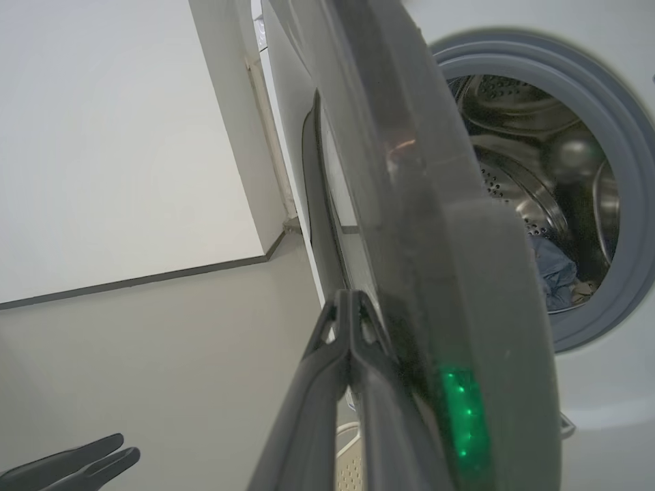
The z-distance from the camera to the plain white wall at pixel (74, 137) is 1.43 meters.
The camera is separated from the spot at (67, 264) by 1.64 meters.
The distance between the camera and the spot at (70, 242) comes out to 1.60 meters.
